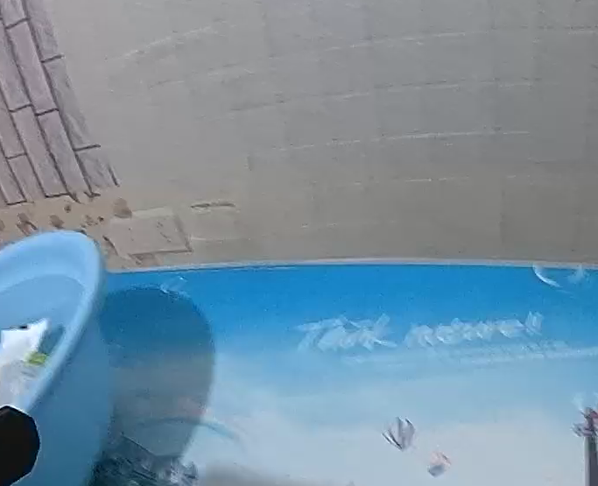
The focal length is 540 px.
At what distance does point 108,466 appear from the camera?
310mm

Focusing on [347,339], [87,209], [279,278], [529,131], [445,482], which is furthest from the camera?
[87,209]

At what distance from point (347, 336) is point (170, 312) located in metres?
0.161

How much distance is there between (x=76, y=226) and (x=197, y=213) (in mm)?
346

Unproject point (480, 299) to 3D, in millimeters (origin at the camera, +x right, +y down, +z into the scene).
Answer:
(120, 37, 340)

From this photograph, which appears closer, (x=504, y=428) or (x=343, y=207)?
(x=504, y=428)

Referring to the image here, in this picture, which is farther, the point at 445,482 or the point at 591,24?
the point at 591,24

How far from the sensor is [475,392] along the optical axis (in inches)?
10.90

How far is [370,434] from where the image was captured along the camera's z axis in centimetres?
27.4

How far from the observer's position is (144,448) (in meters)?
0.314

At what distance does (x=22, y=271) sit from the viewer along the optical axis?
0.417 m

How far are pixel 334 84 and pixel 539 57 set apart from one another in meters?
0.297

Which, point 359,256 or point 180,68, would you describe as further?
point 359,256

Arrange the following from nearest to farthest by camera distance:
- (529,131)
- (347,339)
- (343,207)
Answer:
1. (347,339)
2. (529,131)
3. (343,207)

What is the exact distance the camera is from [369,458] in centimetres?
26.2

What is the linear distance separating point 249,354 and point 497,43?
21.65 inches

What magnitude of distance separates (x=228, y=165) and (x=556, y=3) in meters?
0.588

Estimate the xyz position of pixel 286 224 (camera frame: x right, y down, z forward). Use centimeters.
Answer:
(-2.3, -3.4, 98.2)

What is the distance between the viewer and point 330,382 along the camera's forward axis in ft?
1.032

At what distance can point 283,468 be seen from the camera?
0.895 feet

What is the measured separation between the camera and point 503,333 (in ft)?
1.013

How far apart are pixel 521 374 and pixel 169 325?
26.7 centimetres

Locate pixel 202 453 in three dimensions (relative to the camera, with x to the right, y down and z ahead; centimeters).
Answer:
(-6.1, 12.0, 29.7)
